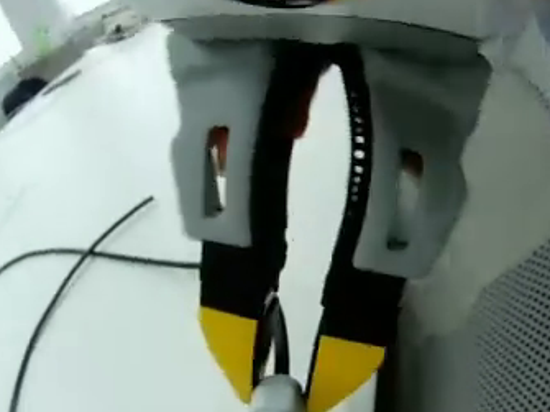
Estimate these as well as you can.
Which is closer: the surface at (194, 206), the surface at (132, 396)?
A: the surface at (194, 206)
B: the surface at (132, 396)
A
Which is closer: the surface at (399, 357), the surface at (240, 260)?
A: the surface at (240, 260)
B: the surface at (399, 357)
A
Which is closer: the surface at (100, 371), the surface at (421, 230)?
A: the surface at (100, 371)
B: the surface at (421, 230)
B
Need depth of the surface at (183, 73) from the camera.
A: 6 cm
B: 19 cm
C: 9 cm
D: 13 cm
C
